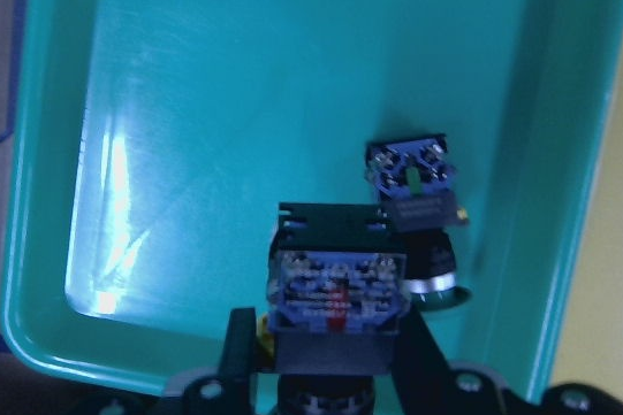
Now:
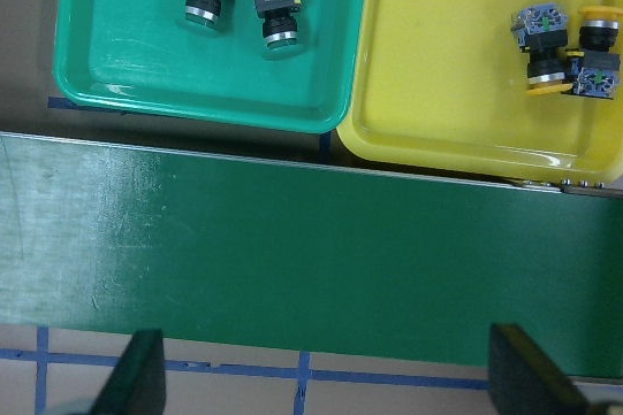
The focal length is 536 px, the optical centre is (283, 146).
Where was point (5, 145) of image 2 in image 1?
out of view
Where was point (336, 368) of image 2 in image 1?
out of view
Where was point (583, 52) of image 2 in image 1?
out of view
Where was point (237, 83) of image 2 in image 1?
hidden
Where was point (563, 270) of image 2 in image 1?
out of view
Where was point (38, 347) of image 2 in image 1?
out of view
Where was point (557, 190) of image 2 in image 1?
out of view
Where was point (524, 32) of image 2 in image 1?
out of view
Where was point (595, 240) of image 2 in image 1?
out of view
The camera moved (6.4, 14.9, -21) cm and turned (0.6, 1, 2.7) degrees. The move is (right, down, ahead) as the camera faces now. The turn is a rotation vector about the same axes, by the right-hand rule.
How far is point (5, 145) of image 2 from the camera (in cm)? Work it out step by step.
Same point in image 1: out of view, so can't triangulate
Depth by eye ≈ 41.1 cm
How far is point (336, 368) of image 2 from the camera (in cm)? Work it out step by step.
Same point in image 1: out of view, so can't triangulate
Depth by eye ≈ 50.5 cm
